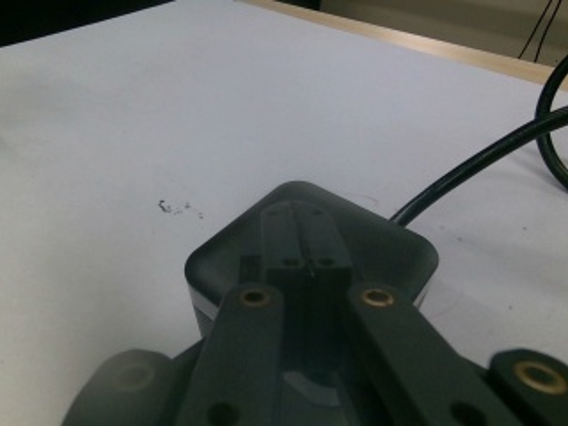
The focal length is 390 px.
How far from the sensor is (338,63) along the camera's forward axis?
36.1cm

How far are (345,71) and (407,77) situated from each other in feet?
0.173

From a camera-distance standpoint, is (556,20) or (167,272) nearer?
(167,272)

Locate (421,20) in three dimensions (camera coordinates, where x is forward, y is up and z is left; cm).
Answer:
(138.9, 67.8, -48.1)

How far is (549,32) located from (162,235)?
4.590 feet

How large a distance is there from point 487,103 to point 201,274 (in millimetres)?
283

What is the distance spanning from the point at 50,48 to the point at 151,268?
1.167ft

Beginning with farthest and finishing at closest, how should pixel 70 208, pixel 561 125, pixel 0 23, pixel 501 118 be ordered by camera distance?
pixel 0 23
pixel 501 118
pixel 70 208
pixel 561 125

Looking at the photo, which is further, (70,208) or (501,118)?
(501,118)

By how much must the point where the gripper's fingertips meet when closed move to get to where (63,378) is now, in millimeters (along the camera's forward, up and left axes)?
(30, -56, 87)

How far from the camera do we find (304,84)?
0.328 m

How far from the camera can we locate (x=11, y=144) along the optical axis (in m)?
0.261

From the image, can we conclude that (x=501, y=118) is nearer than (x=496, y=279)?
No

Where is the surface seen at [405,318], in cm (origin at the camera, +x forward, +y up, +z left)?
(6.7, -1.8, -2.0)

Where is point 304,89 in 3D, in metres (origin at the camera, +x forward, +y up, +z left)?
(0.323, 0.103, -0.016)

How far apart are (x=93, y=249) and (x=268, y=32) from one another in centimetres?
33.1

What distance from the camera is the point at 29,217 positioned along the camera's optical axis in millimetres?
207

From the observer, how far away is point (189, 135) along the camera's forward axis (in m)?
0.270

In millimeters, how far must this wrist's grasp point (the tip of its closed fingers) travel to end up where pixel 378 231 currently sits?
28

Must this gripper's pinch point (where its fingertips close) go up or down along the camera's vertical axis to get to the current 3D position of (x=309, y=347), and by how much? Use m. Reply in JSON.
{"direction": "down", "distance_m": 0.019}

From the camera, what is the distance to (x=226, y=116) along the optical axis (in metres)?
0.290

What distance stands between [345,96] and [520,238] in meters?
0.169

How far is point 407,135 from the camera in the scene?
0.883ft

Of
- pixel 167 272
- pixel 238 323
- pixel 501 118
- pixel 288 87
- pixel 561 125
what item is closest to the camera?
pixel 238 323

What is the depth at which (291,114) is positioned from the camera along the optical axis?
291 mm

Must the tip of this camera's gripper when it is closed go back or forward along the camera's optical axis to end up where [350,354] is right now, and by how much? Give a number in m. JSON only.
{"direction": "back", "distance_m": 0.039}

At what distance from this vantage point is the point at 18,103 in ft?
1.007
